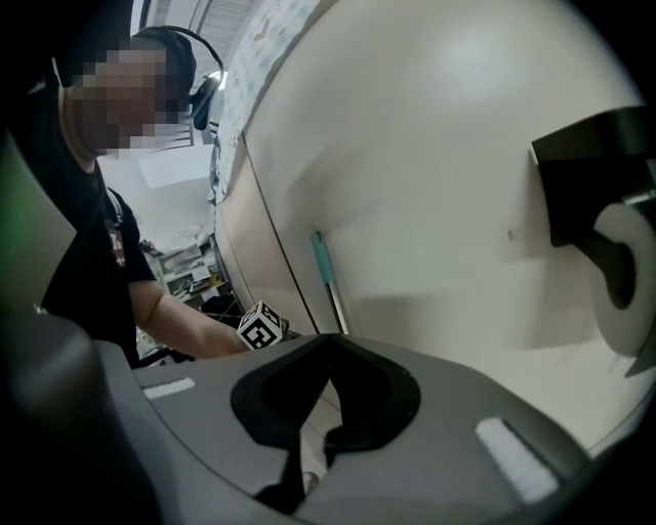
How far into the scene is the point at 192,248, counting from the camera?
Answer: about 218.4 cm
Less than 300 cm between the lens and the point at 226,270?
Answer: yes
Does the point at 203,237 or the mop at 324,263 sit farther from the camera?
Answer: the point at 203,237
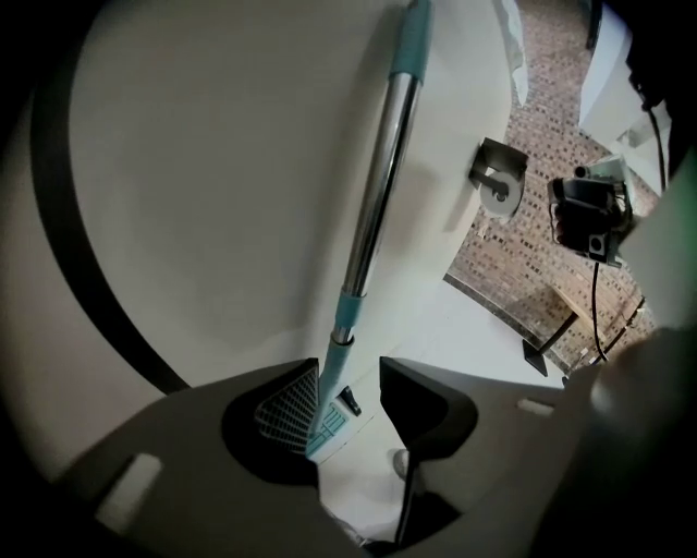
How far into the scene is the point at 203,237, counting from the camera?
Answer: about 6.8 cm
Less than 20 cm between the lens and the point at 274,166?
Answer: yes
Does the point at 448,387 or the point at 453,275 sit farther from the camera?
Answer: the point at 453,275
